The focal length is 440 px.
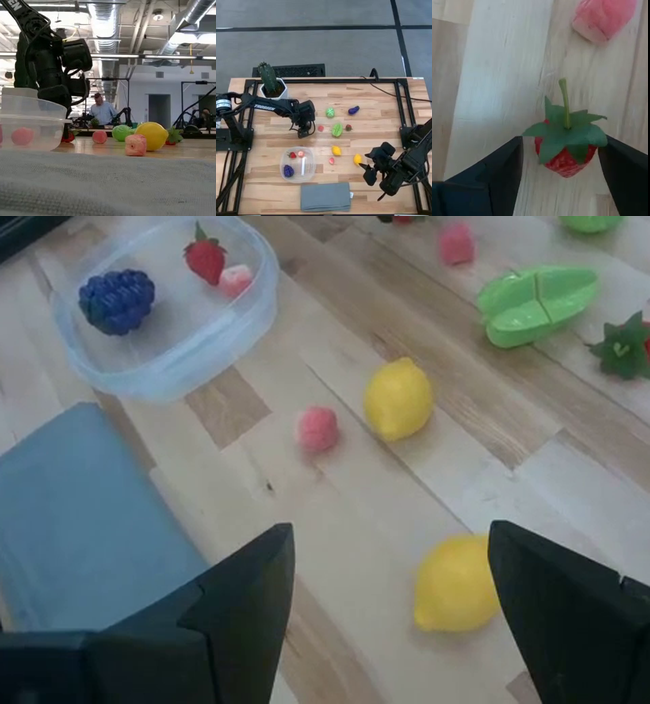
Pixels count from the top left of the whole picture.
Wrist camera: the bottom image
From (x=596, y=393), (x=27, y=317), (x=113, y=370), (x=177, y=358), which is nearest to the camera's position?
(x=596, y=393)

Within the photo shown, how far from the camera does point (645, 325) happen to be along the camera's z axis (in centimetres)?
24.2

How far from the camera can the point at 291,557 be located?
0.326 ft

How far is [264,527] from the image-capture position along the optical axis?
0.285 m

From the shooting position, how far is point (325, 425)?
284 mm

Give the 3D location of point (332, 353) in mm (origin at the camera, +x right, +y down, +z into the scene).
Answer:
(6, -80, 334)

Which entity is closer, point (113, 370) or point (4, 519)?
point (4, 519)

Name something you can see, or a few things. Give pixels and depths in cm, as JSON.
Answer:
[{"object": "purple berry", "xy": [117, 297], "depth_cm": 36.3}]

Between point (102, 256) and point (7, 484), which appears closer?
point (7, 484)

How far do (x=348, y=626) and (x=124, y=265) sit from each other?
364mm

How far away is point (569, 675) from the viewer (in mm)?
71

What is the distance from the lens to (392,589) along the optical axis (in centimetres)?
24.7

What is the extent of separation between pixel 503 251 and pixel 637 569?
251 mm

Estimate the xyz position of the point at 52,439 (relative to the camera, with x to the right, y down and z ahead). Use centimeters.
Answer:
(-20.4, -1.6, 34.1)

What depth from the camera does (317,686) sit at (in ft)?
0.773

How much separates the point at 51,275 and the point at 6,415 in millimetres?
177

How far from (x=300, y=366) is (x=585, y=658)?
29.4 centimetres

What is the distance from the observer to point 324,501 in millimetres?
283
